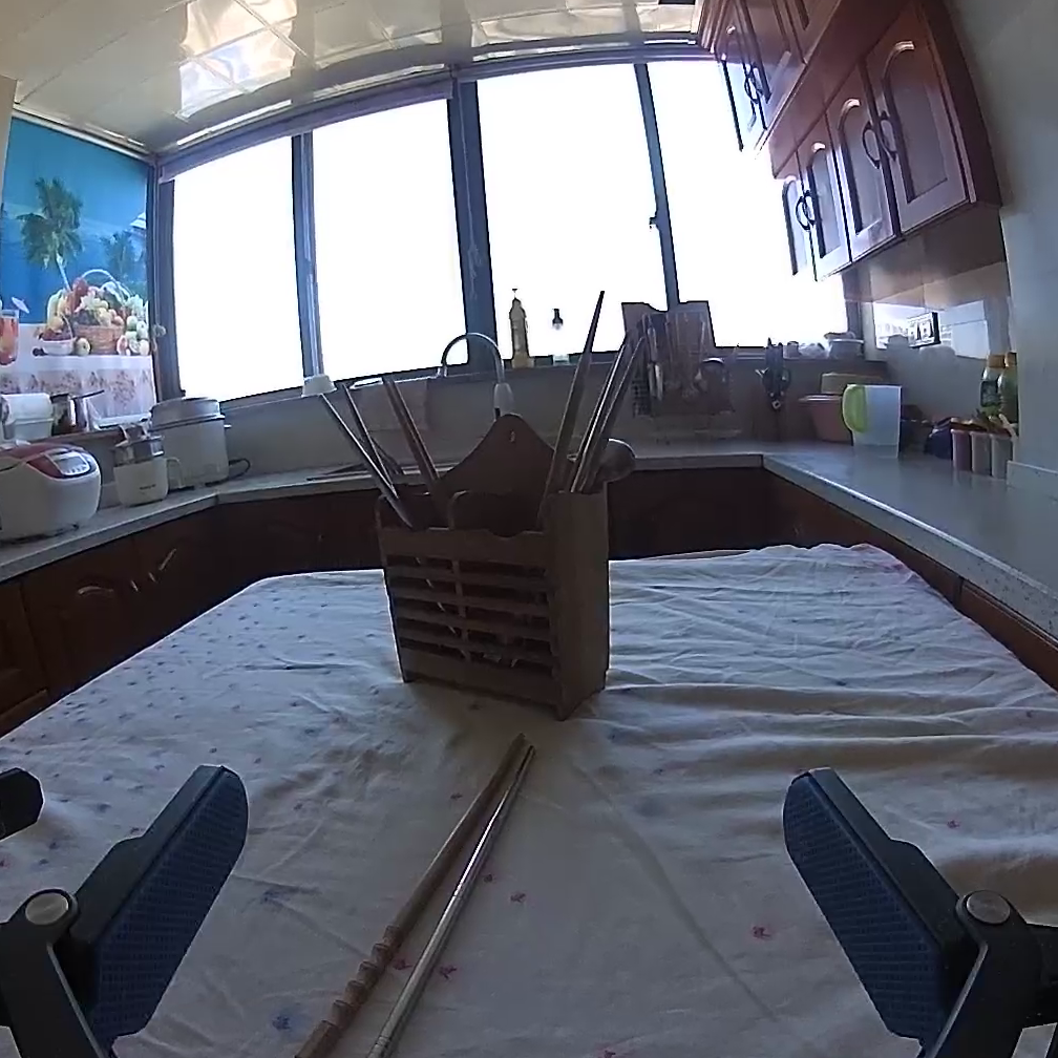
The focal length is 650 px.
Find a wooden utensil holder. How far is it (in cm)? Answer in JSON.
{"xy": [488, 613], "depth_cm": 41.1}
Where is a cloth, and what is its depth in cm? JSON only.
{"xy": [646, 1030], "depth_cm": 16.9}
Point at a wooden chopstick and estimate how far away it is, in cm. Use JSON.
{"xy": [372, 968], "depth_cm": 19.9}
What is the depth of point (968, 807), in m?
0.242
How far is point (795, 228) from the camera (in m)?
1.614
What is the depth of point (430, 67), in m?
1.827
